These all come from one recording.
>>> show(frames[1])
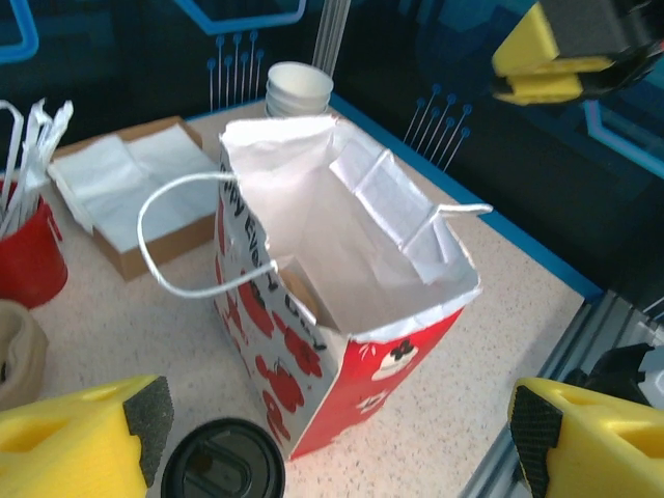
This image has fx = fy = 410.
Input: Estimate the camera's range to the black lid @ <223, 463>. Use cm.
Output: 29.3 centimetres
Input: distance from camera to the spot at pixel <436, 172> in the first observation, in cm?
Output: 82.2 centimetres
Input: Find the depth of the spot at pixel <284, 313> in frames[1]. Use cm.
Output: 26.5 centimetres
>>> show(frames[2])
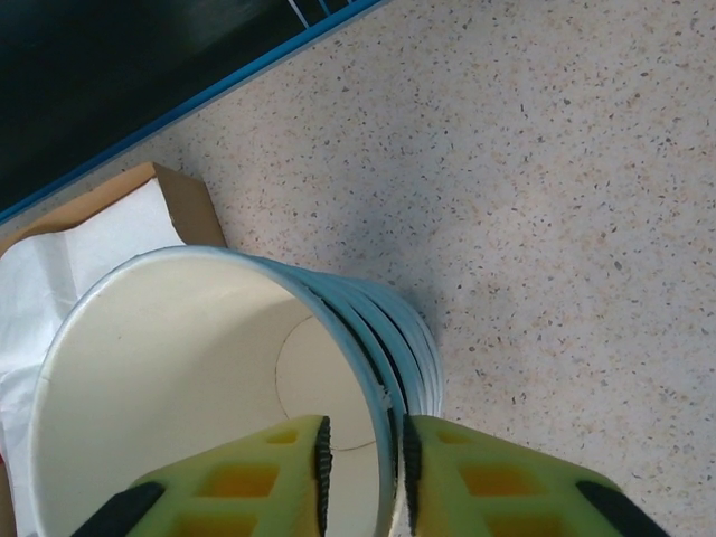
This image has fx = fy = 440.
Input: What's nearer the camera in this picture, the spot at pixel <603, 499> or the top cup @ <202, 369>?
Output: the spot at pixel <603, 499>
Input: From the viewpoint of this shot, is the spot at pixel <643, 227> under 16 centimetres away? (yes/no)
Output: no
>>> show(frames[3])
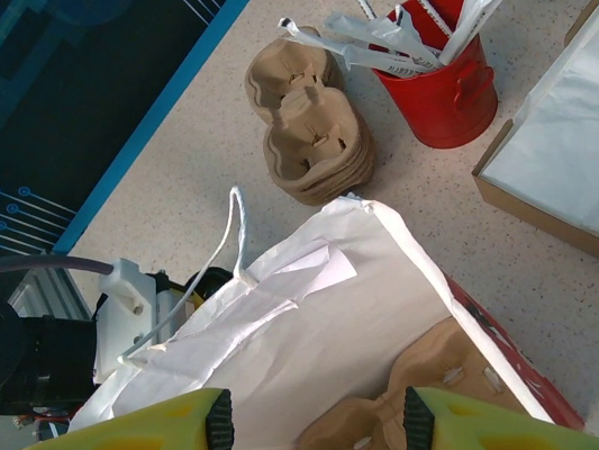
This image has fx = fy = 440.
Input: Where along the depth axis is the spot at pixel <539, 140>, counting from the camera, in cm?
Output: 36.6 centimetres
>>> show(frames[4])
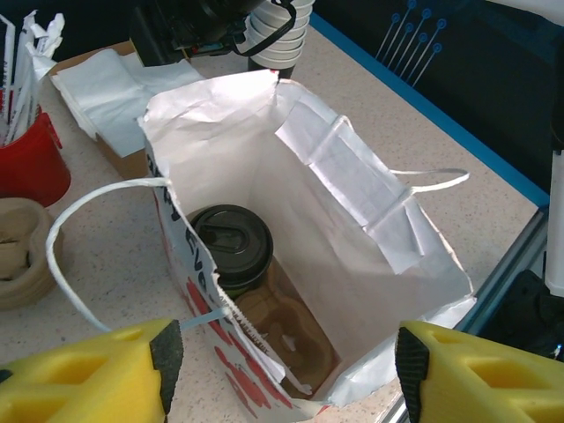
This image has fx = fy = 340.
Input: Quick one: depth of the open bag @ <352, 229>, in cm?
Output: 27.0 centimetres
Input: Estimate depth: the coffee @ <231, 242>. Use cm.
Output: 33.1 centimetres
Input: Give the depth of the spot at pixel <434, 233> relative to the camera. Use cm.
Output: 21.8 centimetres
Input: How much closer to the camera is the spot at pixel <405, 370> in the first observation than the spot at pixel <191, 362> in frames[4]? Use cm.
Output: 5.8 centimetres
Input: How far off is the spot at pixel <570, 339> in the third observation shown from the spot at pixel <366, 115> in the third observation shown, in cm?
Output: 32.5 centimetres
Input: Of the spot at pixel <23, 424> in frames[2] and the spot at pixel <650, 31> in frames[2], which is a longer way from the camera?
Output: the spot at pixel <23, 424> in frames[2]
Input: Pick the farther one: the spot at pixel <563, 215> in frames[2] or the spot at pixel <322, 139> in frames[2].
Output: the spot at pixel <322, 139> in frames[2]
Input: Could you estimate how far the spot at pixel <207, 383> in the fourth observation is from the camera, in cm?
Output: 37.3 centimetres
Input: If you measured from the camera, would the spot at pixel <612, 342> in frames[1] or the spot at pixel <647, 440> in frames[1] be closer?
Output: the spot at pixel <647, 440> in frames[1]
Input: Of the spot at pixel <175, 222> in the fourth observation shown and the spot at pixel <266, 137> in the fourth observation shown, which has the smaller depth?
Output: the spot at pixel <175, 222> in the fourth observation shown
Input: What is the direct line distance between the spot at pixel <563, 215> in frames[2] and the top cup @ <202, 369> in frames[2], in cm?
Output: 22.5 centimetres
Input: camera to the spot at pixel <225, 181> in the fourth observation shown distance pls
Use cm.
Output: 34.9 centimetres
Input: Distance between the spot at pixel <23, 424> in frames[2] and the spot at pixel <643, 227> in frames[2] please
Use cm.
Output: 43.8 centimetres
